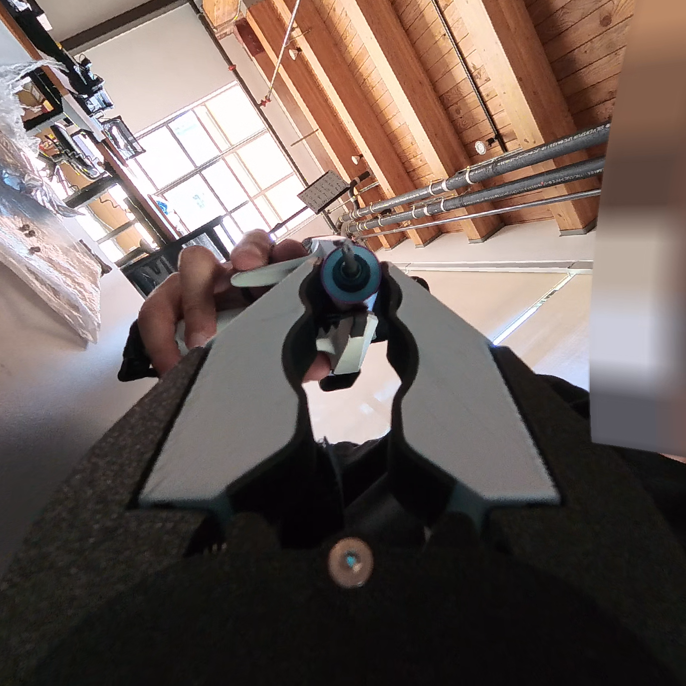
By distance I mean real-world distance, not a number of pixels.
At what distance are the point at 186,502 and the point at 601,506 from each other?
6.4 centimetres

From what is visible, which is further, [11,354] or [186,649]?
[11,354]

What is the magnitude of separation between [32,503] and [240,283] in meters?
0.117

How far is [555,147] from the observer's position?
2359 millimetres

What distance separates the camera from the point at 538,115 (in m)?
2.602

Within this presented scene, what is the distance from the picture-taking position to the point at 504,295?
9.827 ft

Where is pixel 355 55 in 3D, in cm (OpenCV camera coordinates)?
(16.2, -331.7, 426.8)

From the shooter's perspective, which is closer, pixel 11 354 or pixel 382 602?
pixel 382 602

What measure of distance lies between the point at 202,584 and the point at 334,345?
0.139 metres

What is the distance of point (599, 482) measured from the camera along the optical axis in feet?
0.219

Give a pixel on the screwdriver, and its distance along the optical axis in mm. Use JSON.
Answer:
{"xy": [346, 274], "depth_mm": 129}

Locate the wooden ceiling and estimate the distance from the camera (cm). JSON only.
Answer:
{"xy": [473, 4], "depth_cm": 241.0}

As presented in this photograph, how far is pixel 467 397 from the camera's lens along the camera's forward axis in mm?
81

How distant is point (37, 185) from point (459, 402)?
1.412 feet

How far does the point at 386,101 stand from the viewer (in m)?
4.342

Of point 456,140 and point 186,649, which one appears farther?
point 456,140

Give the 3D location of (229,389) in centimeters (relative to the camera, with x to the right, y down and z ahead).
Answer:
(-2.3, 0.9, 8.4)

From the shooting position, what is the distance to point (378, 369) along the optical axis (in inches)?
131.15

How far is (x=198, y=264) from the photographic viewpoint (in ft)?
0.767
